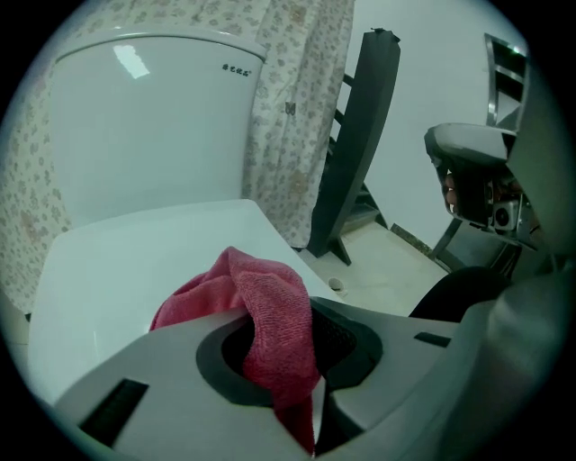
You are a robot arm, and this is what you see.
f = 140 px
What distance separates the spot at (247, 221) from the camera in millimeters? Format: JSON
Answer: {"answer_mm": 202}
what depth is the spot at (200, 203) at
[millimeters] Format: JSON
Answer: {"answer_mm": 200}
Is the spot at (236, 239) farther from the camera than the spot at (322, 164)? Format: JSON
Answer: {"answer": false}
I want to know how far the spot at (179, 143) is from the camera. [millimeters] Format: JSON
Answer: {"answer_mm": 145}
